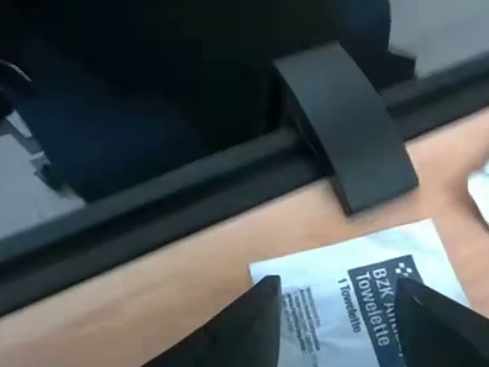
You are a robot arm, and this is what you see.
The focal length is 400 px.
### If pixels are streamed from the bottom row upward, does the black frame rail @ (153, 199) arrive before the flat towelette packet @ (356, 326)?
no

### For someone opposite the camera, to bring the black frame rail @ (153, 199) closer to the flat towelette packet @ (356, 326), should I say move it to your left or right?
left

### In standard pixel coordinates, does the black frame rail @ (153, 199) have a larger x-coordinate than the flat towelette packet @ (356, 326)?
no

